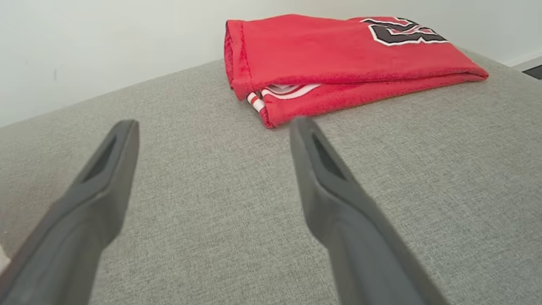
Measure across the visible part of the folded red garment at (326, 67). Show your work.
Actual size ~ 21.9 cm
Opposite edges: (227, 76), (465, 55)
Apparent size = sqrt((465 - 227)**2 + (76 - 55)**2) = 239 px
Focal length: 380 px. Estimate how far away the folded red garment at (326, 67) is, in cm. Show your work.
Distance from the camera = focal length * actual size / apparent size = 380 * 21.9 / 239 = 34.8 cm
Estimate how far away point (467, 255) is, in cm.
19.7
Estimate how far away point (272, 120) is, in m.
0.305
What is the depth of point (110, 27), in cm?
61.2
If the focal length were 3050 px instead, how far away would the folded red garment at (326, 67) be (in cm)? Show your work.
Distance from the camera = focal length * actual size / apparent size = 3050 * 21.9 / 239 = 279.5 cm
